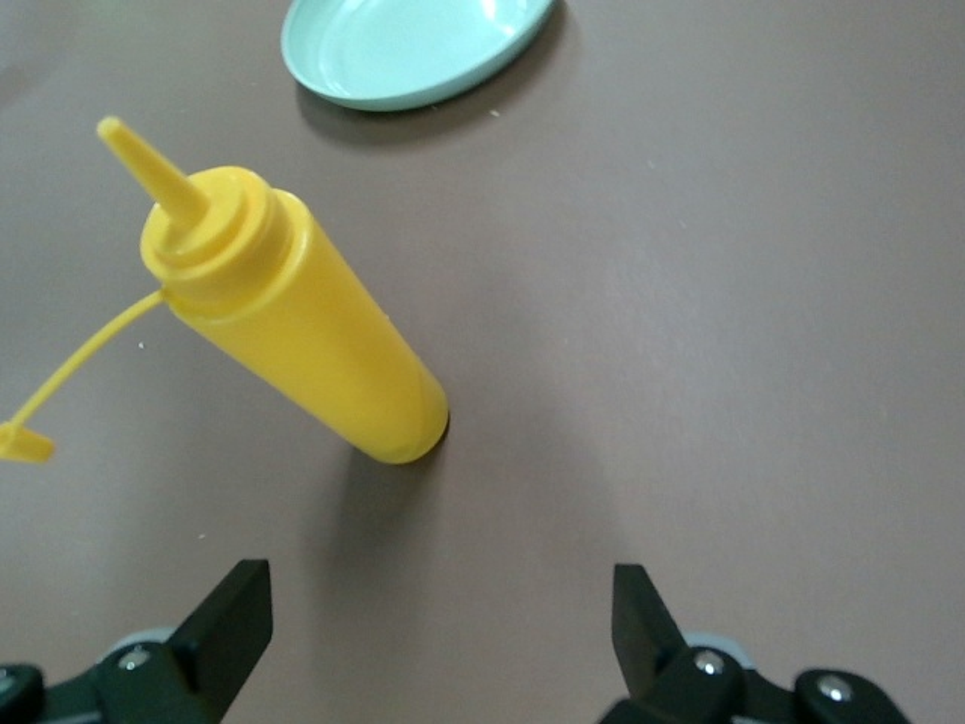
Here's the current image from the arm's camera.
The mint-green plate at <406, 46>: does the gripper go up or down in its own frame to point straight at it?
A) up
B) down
A
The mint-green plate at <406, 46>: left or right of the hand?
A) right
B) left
B
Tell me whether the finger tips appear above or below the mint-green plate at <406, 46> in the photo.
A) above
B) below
B
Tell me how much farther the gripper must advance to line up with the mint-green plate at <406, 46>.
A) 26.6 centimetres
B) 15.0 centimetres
A
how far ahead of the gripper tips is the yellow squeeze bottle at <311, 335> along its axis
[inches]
0.5 inches.
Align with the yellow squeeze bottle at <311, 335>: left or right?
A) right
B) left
B
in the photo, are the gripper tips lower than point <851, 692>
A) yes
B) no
B
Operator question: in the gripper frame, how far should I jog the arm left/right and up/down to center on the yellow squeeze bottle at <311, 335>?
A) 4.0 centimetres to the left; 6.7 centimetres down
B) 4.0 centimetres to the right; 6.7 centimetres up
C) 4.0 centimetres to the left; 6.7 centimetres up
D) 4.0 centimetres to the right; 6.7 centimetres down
C
